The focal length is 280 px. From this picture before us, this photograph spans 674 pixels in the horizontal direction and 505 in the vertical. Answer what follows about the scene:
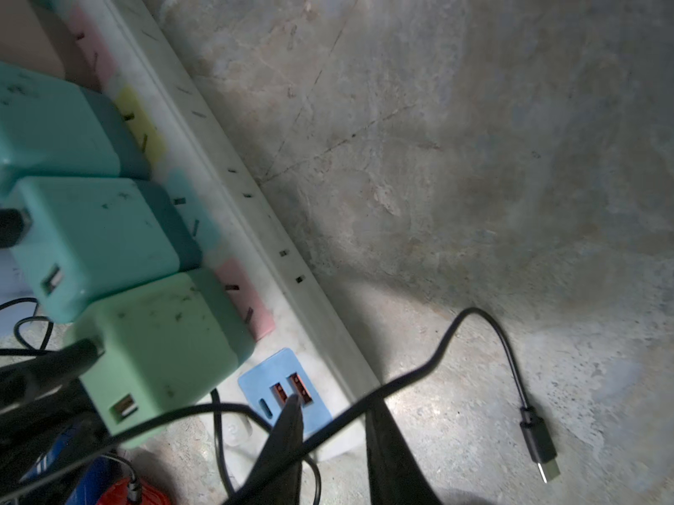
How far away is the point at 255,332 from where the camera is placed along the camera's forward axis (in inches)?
4.78

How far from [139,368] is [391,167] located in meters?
0.113

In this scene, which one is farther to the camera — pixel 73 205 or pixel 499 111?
pixel 499 111

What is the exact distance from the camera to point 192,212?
0.120m

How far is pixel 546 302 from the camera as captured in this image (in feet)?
0.381

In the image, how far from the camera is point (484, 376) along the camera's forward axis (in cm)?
12.7

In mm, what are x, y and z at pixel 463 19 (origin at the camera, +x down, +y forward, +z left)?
(-84, 109, -48)

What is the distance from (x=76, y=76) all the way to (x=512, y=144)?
0.173 meters

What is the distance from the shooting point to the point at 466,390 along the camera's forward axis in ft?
0.426

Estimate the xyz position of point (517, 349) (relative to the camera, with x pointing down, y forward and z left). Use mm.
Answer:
(38, 122, -76)

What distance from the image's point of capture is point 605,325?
11.2 cm

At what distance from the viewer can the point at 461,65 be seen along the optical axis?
112 mm

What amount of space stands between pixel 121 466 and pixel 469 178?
0.284 meters

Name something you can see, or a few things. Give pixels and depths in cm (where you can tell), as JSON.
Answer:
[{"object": "small flat plug", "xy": [538, 450], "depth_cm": 12.2}, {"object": "thin black cable", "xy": [466, 311]}]

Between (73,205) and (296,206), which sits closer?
(73,205)

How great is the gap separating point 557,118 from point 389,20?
0.074 meters

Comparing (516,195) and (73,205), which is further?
(516,195)

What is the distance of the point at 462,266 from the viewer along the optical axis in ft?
0.402
